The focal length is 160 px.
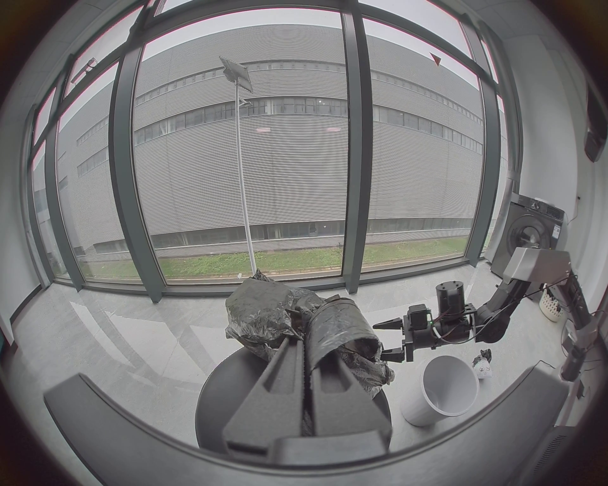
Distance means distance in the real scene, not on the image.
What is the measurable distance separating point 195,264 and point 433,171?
1754 millimetres

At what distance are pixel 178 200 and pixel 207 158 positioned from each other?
300mm

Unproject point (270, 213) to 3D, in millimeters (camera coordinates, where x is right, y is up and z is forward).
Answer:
(-186, 171, 897)

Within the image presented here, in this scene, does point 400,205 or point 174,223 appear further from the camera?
point 400,205

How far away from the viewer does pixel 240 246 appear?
94.7 cm

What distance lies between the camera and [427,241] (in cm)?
113.0

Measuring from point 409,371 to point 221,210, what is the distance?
1213mm

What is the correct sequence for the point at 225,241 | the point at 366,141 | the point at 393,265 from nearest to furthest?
the point at 366,141 → the point at 225,241 → the point at 393,265

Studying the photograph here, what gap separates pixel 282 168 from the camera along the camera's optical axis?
0.809 meters

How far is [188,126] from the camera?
63.6 cm

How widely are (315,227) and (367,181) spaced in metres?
0.387

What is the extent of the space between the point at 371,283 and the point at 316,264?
1.330 feet

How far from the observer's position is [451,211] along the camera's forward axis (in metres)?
1.063

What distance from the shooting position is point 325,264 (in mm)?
1084

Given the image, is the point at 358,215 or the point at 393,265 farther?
the point at 393,265

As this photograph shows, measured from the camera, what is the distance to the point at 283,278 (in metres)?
1.079

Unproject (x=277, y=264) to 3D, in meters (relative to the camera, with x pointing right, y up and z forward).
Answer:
(-0.170, -0.131, 1.031)

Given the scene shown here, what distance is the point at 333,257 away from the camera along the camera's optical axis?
3.513ft

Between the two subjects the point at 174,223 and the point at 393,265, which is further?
the point at 393,265

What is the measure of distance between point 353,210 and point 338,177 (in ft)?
0.681

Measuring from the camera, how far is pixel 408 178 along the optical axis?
3.010ft

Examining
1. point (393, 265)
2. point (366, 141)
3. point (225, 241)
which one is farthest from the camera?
point (393, 265)

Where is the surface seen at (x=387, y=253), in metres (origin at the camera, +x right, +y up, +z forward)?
(0.599, -0.069, 1.109)
